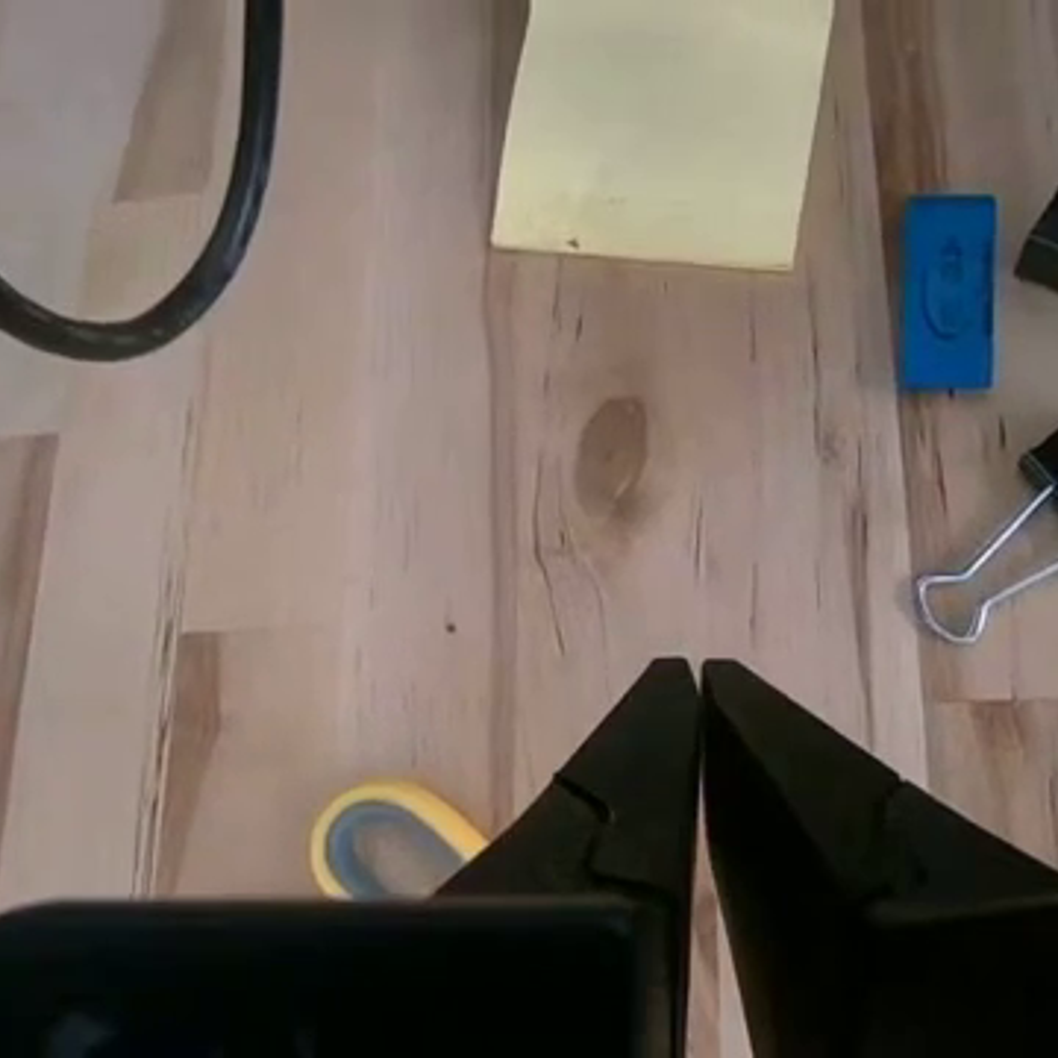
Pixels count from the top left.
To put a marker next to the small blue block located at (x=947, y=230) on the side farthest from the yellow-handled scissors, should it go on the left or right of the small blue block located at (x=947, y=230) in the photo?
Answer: Right.
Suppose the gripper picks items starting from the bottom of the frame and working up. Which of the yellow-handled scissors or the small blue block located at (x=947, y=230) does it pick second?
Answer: The small blue block.
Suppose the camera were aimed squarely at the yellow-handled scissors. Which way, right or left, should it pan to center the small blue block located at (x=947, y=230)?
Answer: Right.
